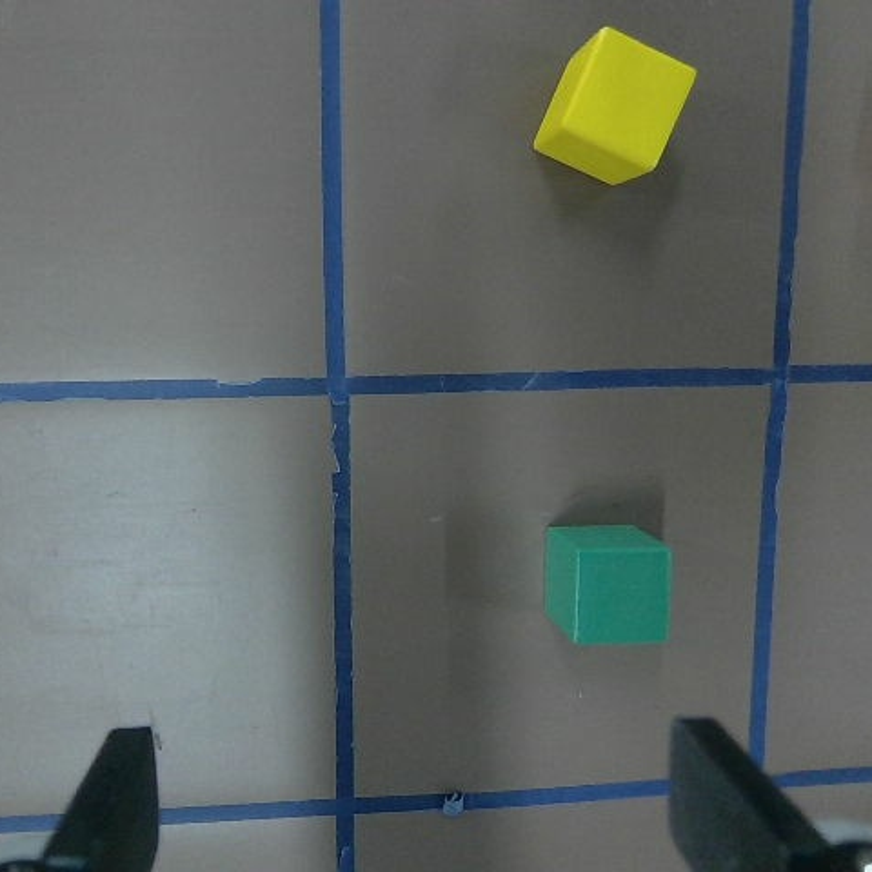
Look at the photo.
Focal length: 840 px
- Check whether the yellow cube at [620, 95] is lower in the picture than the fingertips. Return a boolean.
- false
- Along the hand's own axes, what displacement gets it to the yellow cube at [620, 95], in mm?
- right: 113 millimetres, up: 188 millimetres, forward: 249 millimetres
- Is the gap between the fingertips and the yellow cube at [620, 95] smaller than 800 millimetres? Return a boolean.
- true
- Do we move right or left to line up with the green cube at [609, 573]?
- right
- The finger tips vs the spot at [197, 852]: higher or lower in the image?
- higher
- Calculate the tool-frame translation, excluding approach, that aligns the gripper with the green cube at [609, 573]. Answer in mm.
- right: 118 millimetres, down: 38 millimetres
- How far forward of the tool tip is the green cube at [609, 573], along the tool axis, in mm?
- 255 millimetres
